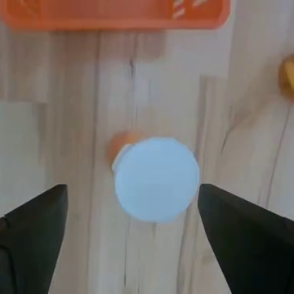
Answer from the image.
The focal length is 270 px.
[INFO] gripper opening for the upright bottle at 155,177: 2 in
